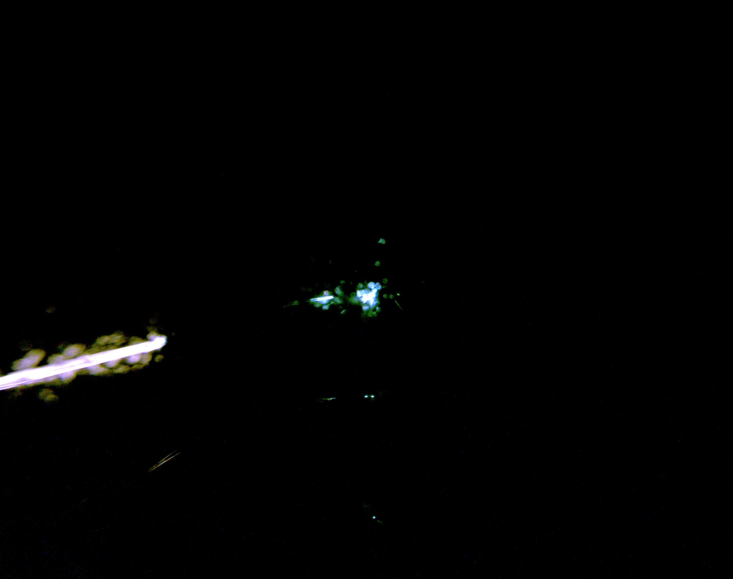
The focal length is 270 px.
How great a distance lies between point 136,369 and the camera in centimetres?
425

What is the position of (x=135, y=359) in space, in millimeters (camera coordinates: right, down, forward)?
(-3632, 1094, 4224)

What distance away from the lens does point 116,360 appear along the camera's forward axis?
415 cm

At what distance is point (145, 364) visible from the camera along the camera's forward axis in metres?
4.22

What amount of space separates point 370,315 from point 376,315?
16.0 inches

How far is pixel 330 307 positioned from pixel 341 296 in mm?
1822

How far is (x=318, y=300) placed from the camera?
110 ft

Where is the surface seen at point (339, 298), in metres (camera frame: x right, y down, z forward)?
(-4.03, 1.33, 34.01)

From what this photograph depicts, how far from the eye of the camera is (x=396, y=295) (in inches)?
1700

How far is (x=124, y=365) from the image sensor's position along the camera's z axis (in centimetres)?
417

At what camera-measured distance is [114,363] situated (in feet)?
13.6

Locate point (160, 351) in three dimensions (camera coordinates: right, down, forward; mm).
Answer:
(-3335, 999, 4335)

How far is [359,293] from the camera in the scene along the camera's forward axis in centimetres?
6179

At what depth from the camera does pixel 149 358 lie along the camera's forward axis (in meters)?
4.25
